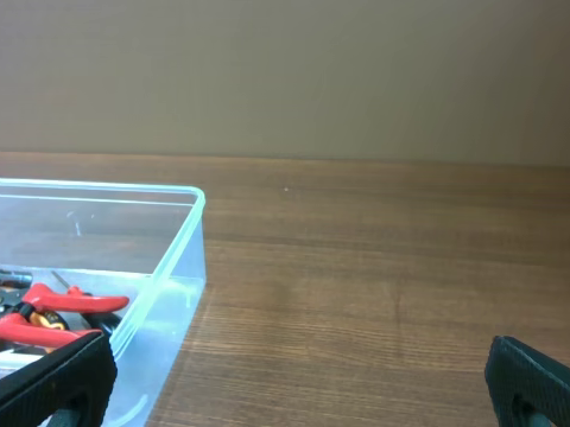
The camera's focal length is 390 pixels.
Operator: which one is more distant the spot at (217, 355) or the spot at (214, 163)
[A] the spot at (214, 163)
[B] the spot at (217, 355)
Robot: [A] the spot at (214, 163)
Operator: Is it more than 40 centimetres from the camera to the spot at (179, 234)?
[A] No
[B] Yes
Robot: [A] No
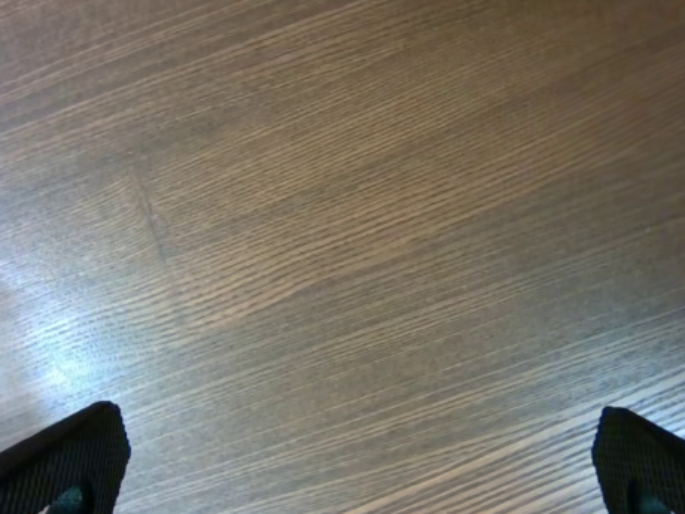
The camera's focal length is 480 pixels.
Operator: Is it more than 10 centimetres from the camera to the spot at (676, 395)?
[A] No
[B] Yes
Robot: [B] Yes
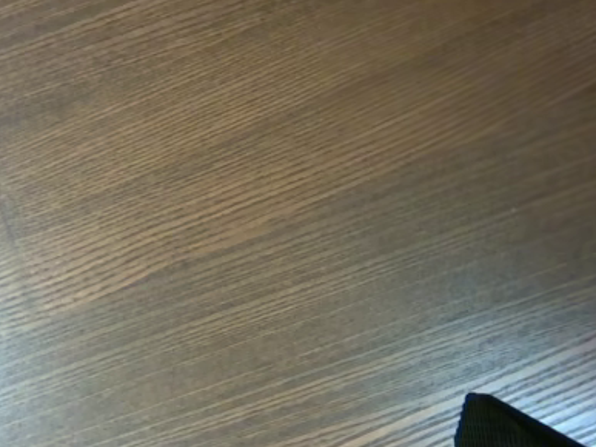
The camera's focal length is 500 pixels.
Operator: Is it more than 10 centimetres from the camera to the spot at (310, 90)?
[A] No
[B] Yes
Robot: [B] Yes
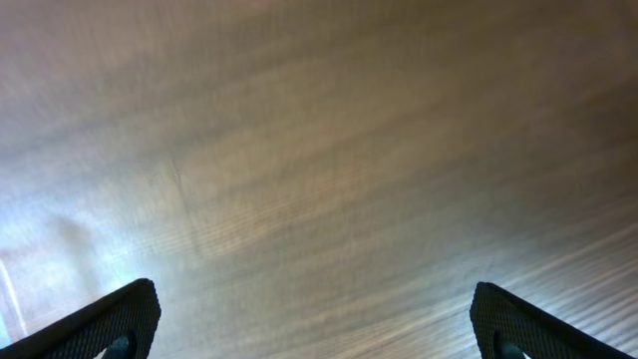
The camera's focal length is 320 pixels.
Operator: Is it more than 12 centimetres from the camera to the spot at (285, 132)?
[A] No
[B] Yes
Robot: [B] Yes
